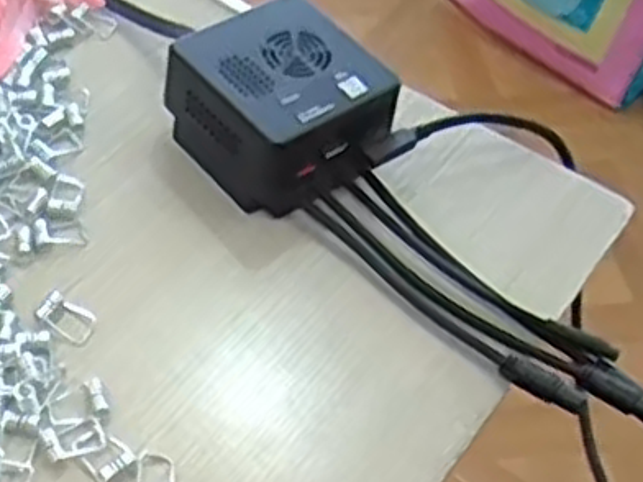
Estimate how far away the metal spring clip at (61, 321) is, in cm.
39.6
